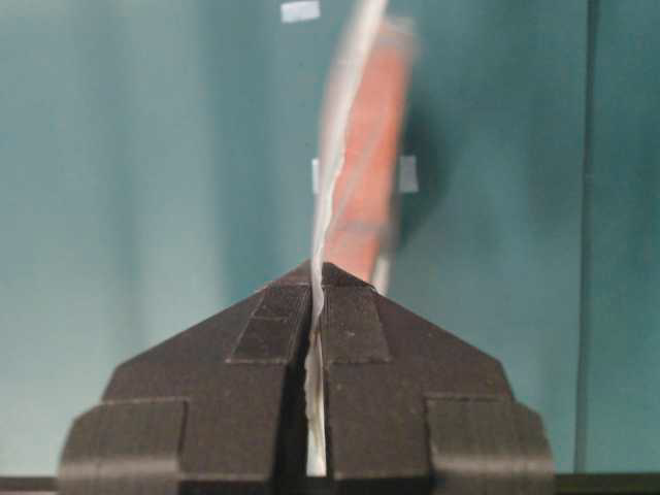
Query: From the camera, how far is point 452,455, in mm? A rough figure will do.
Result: 77 millimeters
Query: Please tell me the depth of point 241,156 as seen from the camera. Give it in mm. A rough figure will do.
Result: 339 millimeters
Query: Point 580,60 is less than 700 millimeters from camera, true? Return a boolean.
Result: true
